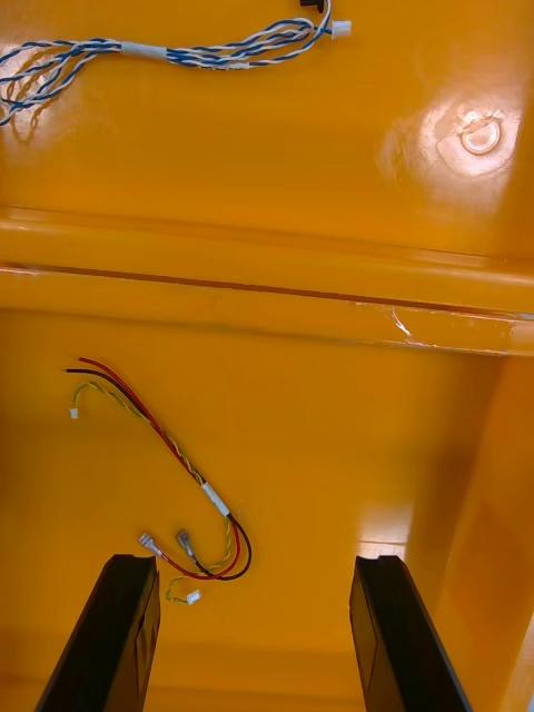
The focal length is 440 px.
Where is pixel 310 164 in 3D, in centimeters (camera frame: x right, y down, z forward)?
(2.5, -9.2, 20.9)

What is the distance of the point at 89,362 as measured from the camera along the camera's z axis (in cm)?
23.6

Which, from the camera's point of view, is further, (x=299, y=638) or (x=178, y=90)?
(x=299, y=638)

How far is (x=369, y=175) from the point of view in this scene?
211 millimetres

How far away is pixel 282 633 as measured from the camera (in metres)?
0.287

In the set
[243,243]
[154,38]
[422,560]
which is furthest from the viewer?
[422,560]

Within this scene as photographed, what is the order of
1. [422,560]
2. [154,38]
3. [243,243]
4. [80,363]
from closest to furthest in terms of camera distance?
[243,243] < [154,38] < [80,363] < [422,560]

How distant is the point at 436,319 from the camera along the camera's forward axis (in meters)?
0.168

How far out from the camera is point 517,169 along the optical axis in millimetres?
211

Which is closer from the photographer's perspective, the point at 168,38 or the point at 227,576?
the point at 168,38

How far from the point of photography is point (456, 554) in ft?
0.874

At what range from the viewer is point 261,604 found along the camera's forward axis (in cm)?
28.0

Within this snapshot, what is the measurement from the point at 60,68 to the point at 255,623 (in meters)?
0.329

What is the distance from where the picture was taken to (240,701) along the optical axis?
0.298 meters

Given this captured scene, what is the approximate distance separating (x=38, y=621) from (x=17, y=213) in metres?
0.254

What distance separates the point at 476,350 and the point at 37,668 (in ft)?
1.108

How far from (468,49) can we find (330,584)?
299 millimetres

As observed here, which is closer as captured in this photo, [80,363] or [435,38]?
[435,38]

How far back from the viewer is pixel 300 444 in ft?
0.818

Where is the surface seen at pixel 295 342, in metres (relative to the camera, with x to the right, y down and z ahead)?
(0.020, -0.007, 0.233)

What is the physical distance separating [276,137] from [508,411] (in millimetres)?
185

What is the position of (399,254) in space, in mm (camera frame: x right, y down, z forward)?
(70, -50, 216)

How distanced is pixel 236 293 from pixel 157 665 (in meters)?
0.272
